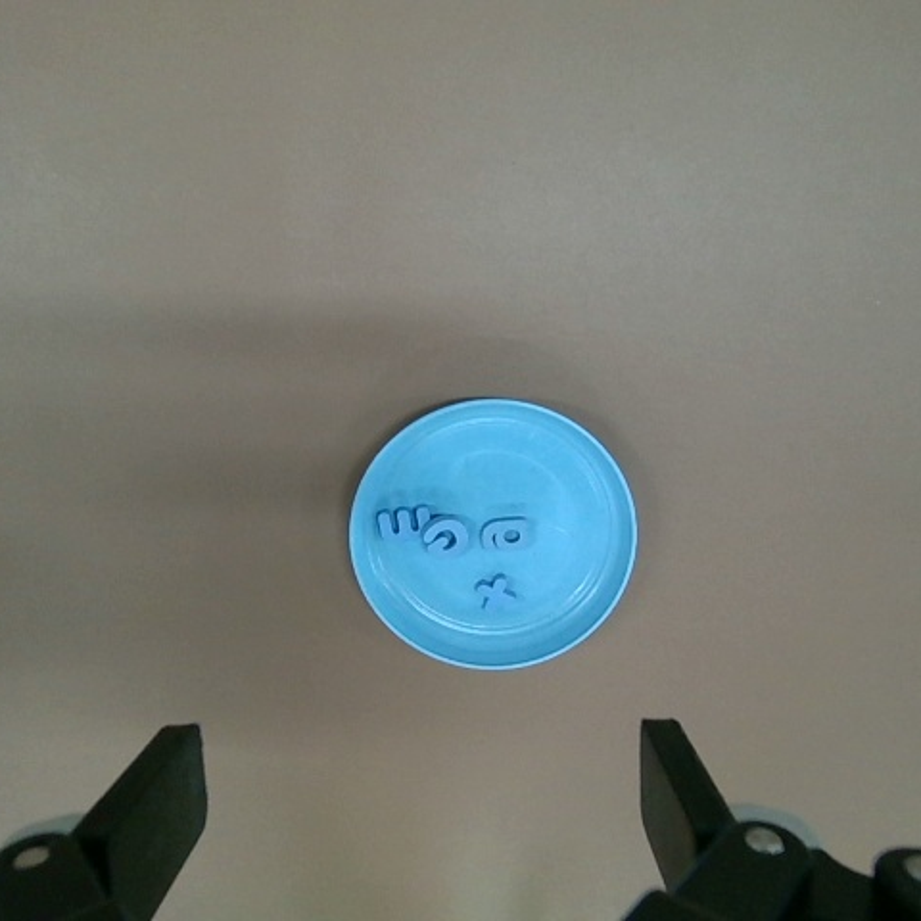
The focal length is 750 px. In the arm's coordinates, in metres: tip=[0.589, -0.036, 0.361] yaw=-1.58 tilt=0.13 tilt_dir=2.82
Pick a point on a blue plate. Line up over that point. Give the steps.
Blue plate: pixel (494, 517)
Spot straight below the gripper: (469, 427)
Offset right in the picture ≈ 0.016 m
Offset up in the picture ≈ -0.067 m
Picture right, in the arm's axes = (cos(yaw), sin(yaw)) = (cos(-1.58), sin(-1.58)) = (-0.009, -1.000)
Picture up, in the arm's axes = (-sin(yaw), cos(yaw)) = (1.000, -0.009)
Move = offset right * picture right + offset up * picture up = 0.016 * (-0.009, -1.000) + (-0.067) * (1.000, -0.009) = (-0.067, -0.015) m
New position = tip + move = (0.589, -0.036) + (-0.067, -0.015) = (0.522, -0.051) m
Length of the move = sqrt((-0.067)^2 + (-0.015)^2) = 0.069 m
Lined up before the move (within 0.02 m)? 0.069 >= 0.02, so no
